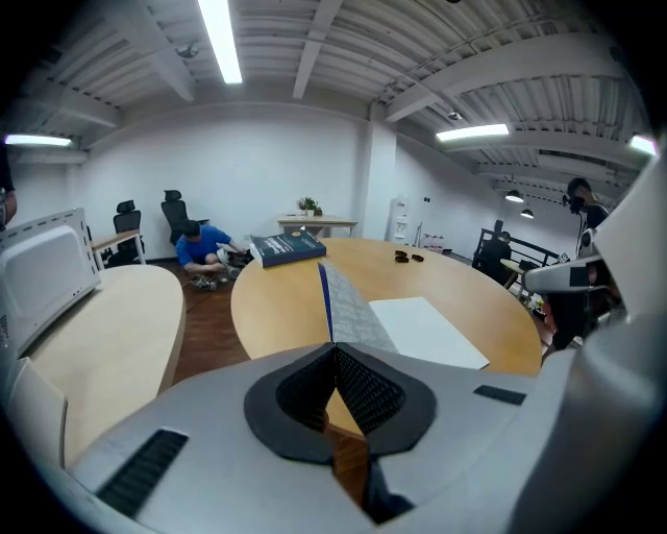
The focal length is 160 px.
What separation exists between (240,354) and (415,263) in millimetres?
1231

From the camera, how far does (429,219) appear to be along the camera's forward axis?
3.573m

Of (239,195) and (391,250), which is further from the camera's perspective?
(239,195)

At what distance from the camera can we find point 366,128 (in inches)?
90.63

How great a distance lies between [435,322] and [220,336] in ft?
4.640

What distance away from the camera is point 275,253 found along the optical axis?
1.614 ft

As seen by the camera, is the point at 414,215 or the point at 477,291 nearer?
the point at 477,291

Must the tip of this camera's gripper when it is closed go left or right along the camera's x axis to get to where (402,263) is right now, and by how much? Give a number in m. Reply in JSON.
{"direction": "right", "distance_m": 0.266}

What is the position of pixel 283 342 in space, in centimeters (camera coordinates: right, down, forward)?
(-7.9, 11.6, 22.4)

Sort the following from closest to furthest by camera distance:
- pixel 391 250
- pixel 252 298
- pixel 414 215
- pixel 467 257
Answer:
pixel 252 298 → pixel 391 250 → pixel 414 215 → pixel 467 257

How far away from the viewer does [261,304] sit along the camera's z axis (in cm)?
30.6

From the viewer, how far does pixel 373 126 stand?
84.60 inches

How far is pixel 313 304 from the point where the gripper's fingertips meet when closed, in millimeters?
222

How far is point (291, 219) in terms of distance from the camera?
1738mm

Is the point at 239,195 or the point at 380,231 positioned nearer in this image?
the point at 239,195

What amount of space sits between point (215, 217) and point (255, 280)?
8.502 feet

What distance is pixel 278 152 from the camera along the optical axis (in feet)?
6.818

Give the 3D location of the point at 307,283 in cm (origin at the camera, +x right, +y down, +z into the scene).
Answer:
(-7.1, 4.1, 40.6)

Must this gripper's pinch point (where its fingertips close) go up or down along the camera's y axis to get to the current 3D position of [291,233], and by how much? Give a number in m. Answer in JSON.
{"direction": "up", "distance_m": 0.205}

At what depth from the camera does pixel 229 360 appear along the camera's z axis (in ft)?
2.852

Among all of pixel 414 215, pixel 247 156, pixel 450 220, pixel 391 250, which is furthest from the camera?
pixel 450 220

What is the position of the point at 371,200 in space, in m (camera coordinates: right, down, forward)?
(0.656, -1.214, 2.687)

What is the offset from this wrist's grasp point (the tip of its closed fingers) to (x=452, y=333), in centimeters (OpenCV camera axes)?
(21.7, 7.3, 13.8)

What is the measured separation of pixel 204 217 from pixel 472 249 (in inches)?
300.13

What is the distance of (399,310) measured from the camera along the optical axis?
1.034 feet

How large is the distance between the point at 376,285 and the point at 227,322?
1.362m

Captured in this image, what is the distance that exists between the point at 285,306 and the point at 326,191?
267.8cm
